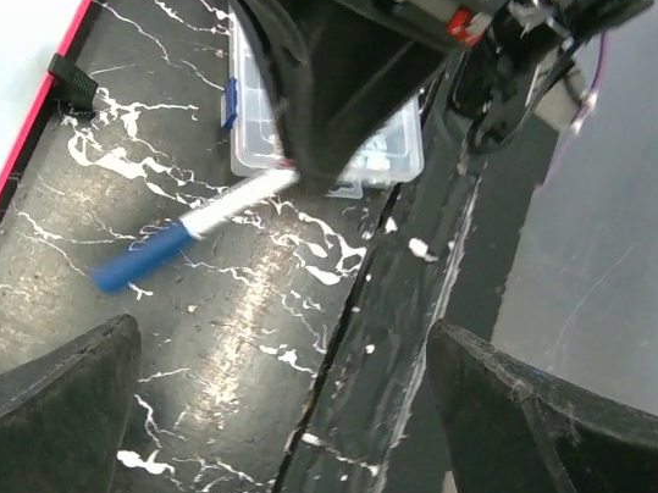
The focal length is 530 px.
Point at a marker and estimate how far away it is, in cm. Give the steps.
Pixel: (138, 261)
Edge pixels: (98, 286), (287, 169)
Span in the image = √((287 − 98)² + (286 − 169)²) = 222 px
Real span ≈ 9.0 cm
Depth = focal length × real span ÷ span in the image = 530 × 9.0 ÷ 222 = 21.5 cm
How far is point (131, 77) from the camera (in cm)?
35.8
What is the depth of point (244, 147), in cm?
33.0
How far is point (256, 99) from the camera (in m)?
0.339
